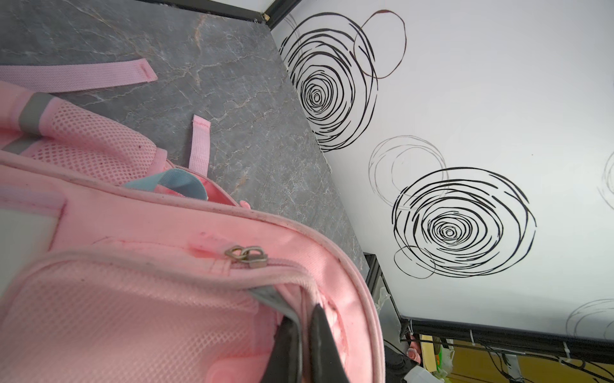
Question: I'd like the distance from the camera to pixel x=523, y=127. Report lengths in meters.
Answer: Close to 0.426 m.

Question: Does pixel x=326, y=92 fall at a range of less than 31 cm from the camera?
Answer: no

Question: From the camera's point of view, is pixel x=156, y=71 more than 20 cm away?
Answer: yes

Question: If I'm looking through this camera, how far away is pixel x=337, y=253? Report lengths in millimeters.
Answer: Somewhere near 114 mm.

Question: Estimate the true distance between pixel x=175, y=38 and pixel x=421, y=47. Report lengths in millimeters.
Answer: ~465 mm

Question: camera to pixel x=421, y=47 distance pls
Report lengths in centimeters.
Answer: 45.1 cm, roughly.

